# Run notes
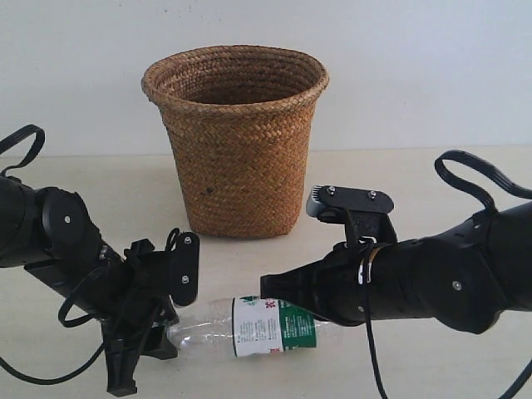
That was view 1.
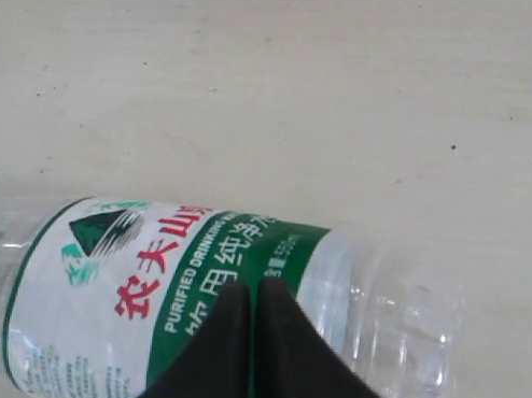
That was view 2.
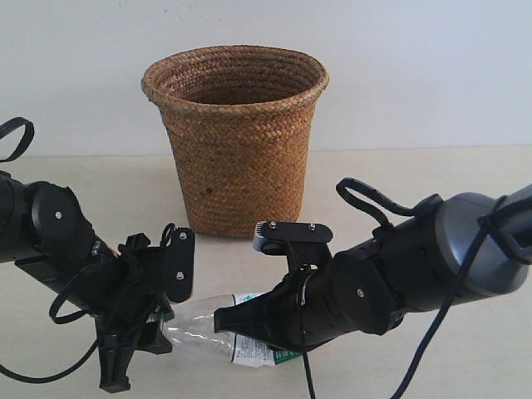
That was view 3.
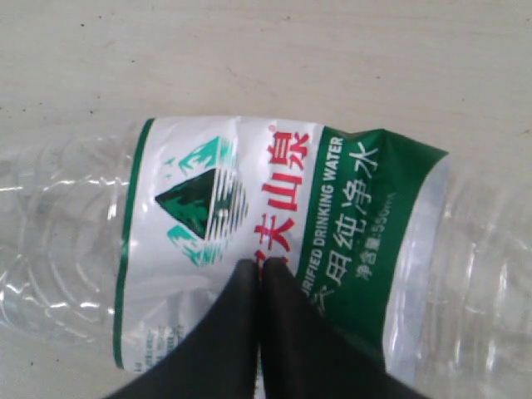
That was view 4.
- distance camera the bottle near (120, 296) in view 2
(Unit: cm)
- 14.0 centimetres
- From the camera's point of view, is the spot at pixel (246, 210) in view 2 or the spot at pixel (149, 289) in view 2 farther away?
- The spot at pixel (246, 210) in view 2
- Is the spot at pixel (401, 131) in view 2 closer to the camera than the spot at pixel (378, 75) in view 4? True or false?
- False
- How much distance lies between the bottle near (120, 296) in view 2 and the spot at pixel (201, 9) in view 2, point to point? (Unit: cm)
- 15.9 centimetres
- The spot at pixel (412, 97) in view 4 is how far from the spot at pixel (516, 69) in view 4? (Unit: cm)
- 2.9 centimetres
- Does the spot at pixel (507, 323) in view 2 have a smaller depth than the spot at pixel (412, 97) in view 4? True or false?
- False
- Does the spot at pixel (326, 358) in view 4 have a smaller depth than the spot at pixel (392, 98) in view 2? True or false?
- True
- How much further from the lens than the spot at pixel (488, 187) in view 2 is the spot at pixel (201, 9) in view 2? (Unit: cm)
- 6.3 centimetres
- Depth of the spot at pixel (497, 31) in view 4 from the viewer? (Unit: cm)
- 12.5 centimetres
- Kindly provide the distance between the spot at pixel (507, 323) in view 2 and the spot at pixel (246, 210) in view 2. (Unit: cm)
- 10.1 centimetres
